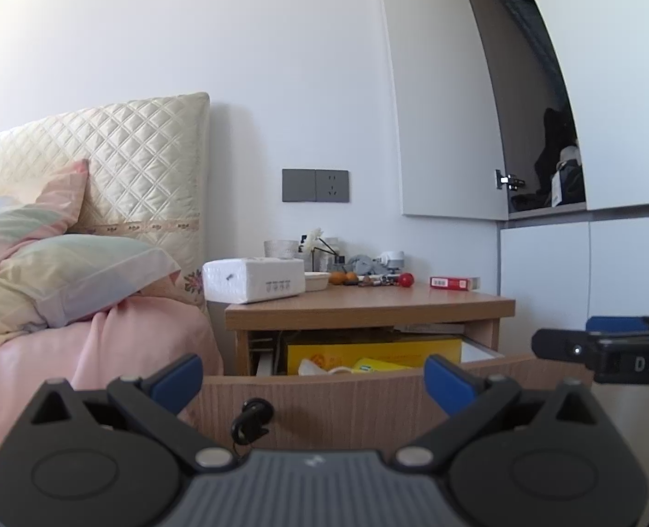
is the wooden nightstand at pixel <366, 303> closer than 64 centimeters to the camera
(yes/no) yes
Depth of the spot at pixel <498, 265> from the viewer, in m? The spot at pixel <498, 265> sits 0.956 meters from the camera.
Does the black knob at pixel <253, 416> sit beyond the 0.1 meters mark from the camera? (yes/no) yes
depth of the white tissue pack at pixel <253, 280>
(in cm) From the viewpoint of this photo, the white tissue pack at pixel <253, 280> is 44.6 centimeters away.
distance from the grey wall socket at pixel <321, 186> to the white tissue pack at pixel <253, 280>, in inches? A string stretched from the grey wall socket at pixel <321, 186> to the white tissue pack at pixel <253, 280> would measure 19.2 inches.
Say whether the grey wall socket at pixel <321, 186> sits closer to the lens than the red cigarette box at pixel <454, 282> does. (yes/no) no
